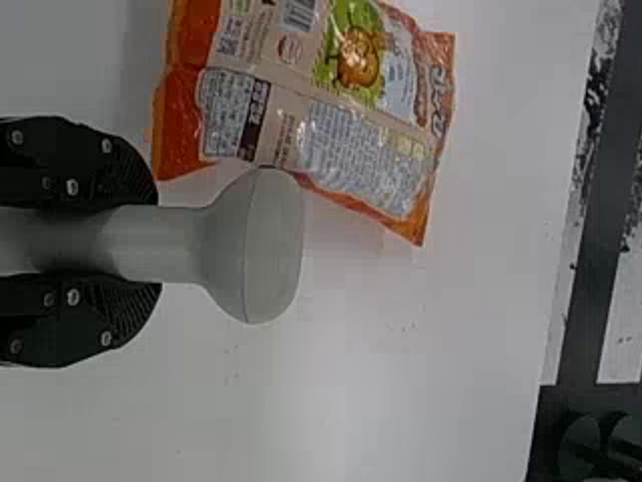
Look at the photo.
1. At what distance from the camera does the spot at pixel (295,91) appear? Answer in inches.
9.8 inches.
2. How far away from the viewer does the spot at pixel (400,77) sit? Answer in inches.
11.4 inches.
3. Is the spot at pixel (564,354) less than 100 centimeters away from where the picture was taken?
No.
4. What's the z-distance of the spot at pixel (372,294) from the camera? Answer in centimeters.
37.6 centimeters.
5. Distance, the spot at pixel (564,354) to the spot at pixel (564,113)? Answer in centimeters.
173.7 centimeters.
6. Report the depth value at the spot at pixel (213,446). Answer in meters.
0.312 meters.
